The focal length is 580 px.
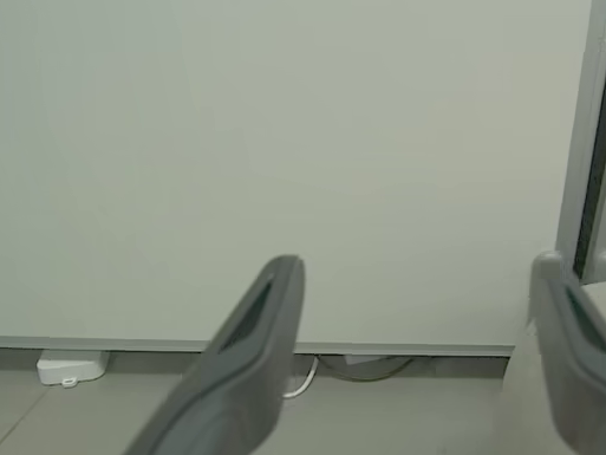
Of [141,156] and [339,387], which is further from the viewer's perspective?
[339,387]

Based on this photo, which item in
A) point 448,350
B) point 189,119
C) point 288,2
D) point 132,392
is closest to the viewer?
point 288,2

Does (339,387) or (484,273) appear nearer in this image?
(484,273)

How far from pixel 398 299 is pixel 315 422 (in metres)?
0.209

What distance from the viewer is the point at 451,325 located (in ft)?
2.652

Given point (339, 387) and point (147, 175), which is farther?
point (339, 387)

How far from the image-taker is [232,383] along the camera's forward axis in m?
0.081

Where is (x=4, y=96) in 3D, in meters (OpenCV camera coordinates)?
(-0.351, -0.156, 0.771)

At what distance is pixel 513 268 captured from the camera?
75.2cm

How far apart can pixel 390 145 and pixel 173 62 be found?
10.57 inches

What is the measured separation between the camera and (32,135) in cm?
78.7

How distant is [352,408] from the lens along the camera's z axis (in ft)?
2.747

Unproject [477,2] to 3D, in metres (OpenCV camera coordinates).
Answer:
(0.191, -0.250, 0.620)

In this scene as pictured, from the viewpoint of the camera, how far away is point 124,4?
0.695 metres

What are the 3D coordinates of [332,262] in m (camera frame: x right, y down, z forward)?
(0.040, 0.048, 0.796)

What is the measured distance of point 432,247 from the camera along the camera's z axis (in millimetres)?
760

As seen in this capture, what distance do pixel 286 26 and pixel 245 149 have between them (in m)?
0.158

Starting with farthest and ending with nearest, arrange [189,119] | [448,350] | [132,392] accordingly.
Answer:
[132,392] → [448,350] → [189,119]

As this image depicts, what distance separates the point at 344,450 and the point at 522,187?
1.383ft

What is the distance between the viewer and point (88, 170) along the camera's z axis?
796mm

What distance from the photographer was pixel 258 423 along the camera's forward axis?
86 millimetres

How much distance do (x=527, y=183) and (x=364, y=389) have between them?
0.398 metres

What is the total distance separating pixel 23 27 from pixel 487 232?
0.599 m
